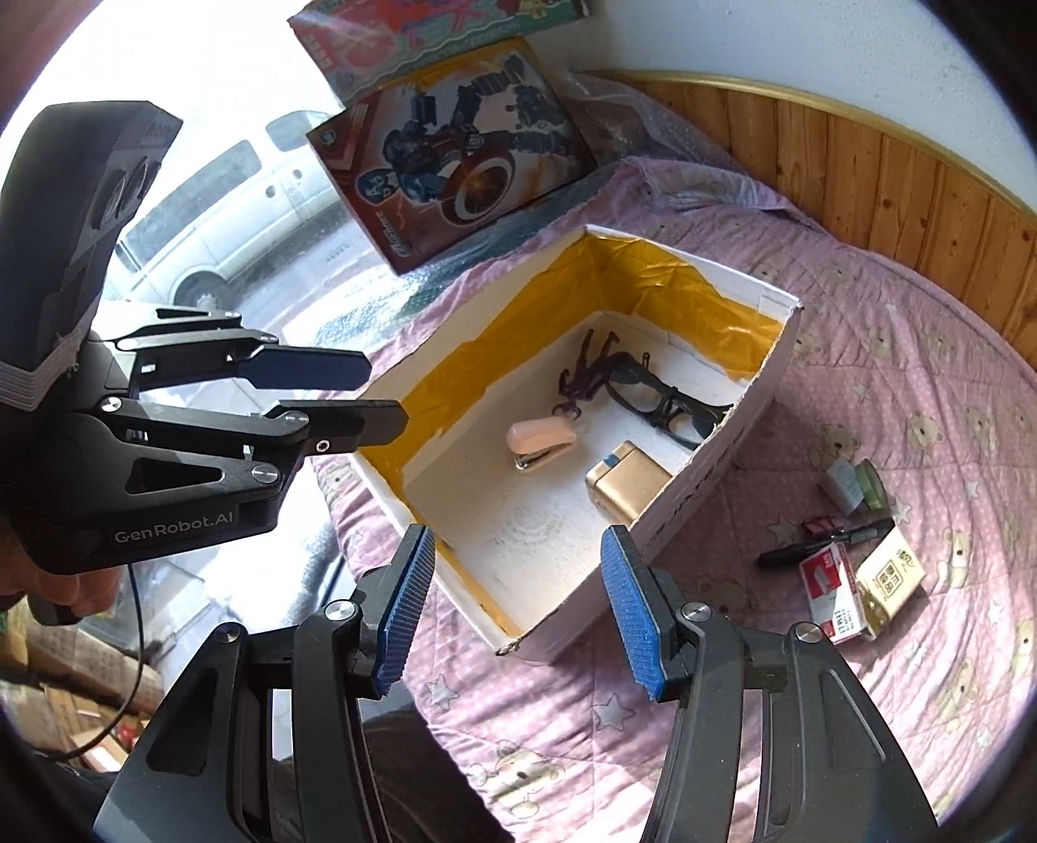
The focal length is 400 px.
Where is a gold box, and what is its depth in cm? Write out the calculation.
Position in the image: (625, 484)
Edge pixels: (602, 509), (647, 455)
Apparent size = sqrt((647 - 602)^2 + (509 - 455)^2) = 70 px
True size: about 5.1 cm
Depth = focal length * true size / apparent size = 400 * 5.1 / 70 = 29.1 cm
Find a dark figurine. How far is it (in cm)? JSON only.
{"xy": [583, 376], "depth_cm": 38.9}
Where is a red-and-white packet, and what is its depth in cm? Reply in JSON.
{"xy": [832, 594], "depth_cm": 19.3}
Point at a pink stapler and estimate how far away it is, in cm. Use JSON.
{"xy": [541, 438], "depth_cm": 33.6}
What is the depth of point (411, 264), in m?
0.640
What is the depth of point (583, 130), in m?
0.611
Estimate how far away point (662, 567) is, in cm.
27.3
